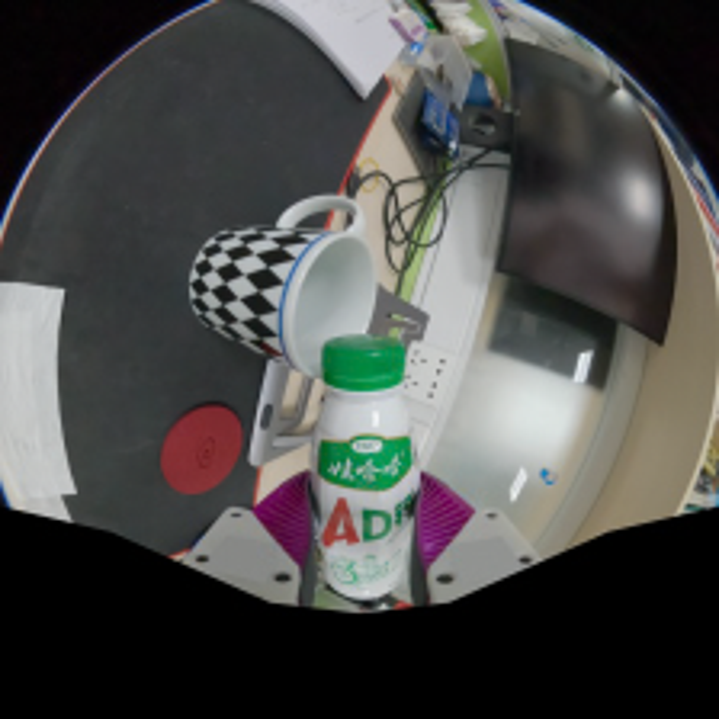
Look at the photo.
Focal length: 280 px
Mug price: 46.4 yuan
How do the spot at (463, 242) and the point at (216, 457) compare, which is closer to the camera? point at (216, 457)
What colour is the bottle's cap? Green
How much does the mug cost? The mug costs 46.4 yuan.
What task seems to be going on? Gripping a bottle, perhaps to pour into a mug
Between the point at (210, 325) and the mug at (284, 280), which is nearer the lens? mug at (284, 280)
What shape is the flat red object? Round
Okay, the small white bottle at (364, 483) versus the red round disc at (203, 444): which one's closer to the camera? small white bottle
